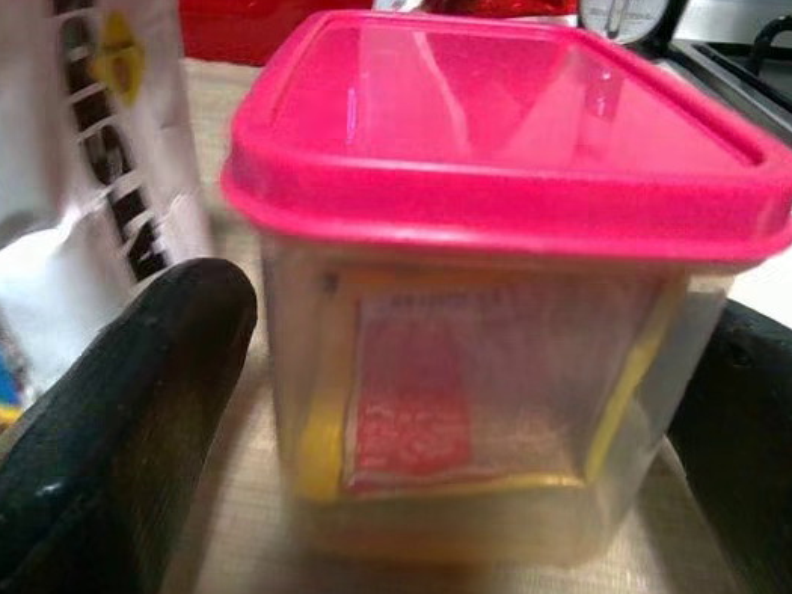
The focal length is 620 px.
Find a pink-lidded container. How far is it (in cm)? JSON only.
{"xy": [509, 276], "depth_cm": 6.4}
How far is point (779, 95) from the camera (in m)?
0.303
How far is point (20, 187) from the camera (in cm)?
7.5
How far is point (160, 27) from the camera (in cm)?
10.9
